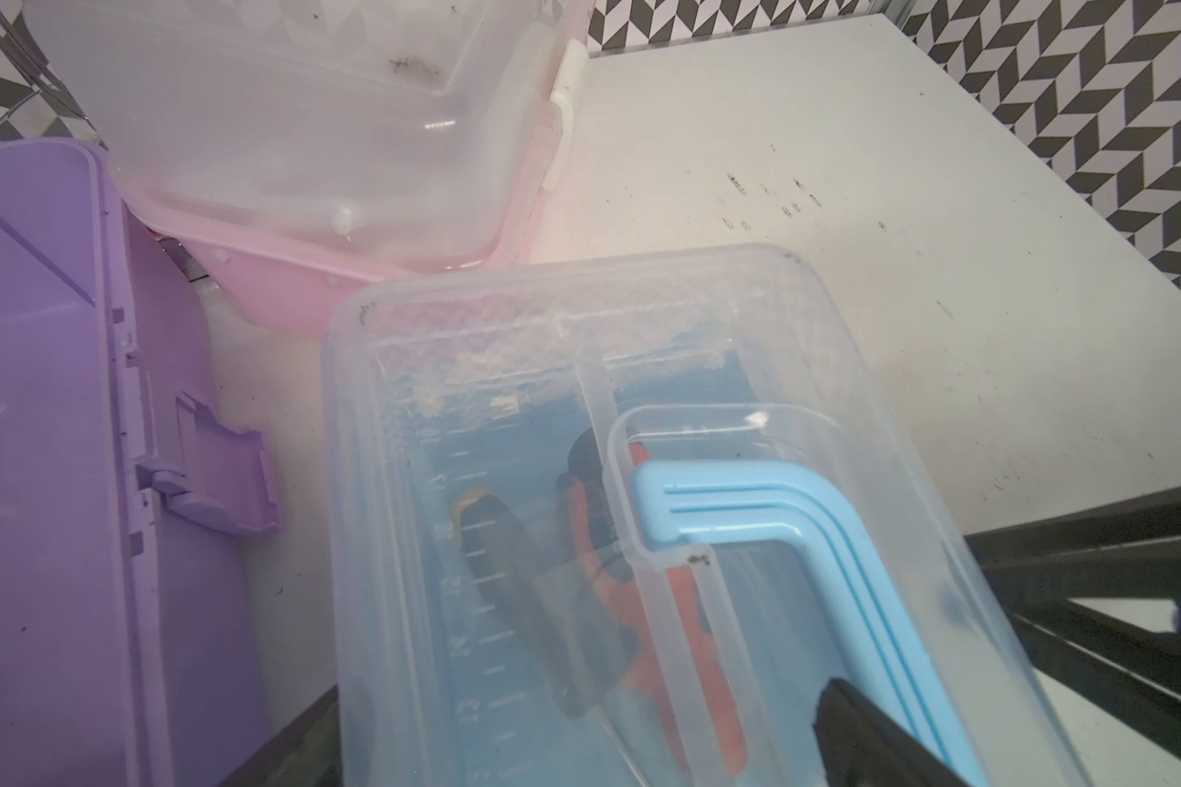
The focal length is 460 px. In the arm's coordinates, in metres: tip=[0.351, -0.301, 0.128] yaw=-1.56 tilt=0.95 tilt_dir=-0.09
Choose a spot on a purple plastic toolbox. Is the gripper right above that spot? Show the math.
Purple plastic toolbox: at (75, 643)
Spot straight below the gripper: (522, 681)
Offset right in the picture ≈ -0.179 m
Offset up in the picture ≈ 0.013 m
Picture right, in the arm's axes = (cos(yaw), sin(yaw)) = (cos(-1.56), sin(-1.56)) = (0.011, -1.000)
Picture up, in the arm's axes = (-sin(yaw), cos(yaw)) = (1.000, 0.011)
Move = offset right · picture right + offset up · picture up = -0.179 · (0.011, -1.000) + 0.013 · (1.000, 0.011) = (0.011, 0.179) m
Goal = tip + move = (0.351, -0.301) + (0.011, 0.179) = (0.362, -0.122) m
Distance to move = √(0.011² + 0.179²) = 0.179 m
Lined up (within 0.02 m)? 0.179 ≥ 0.02, so no
